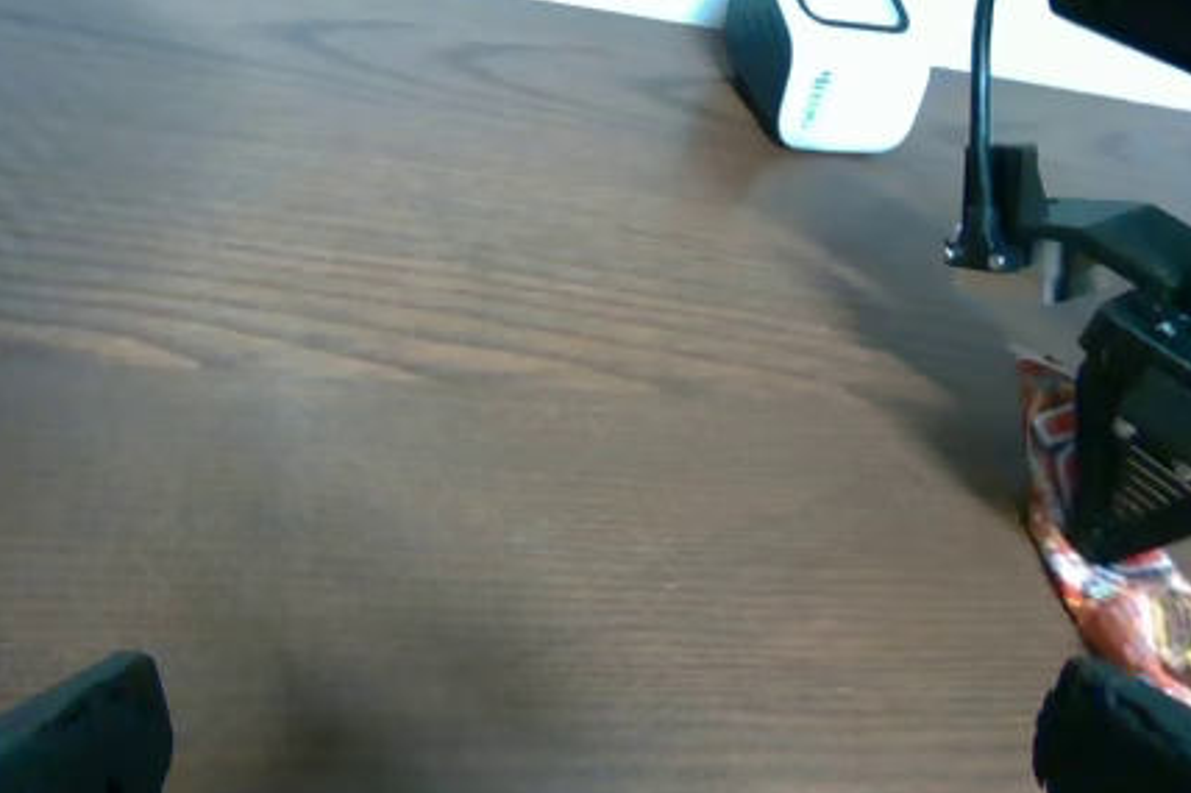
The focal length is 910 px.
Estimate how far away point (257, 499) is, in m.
0.270
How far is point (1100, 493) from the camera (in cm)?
29.7
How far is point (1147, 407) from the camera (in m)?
0.252
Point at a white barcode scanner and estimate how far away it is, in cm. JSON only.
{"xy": [830, 62], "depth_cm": 46.7}
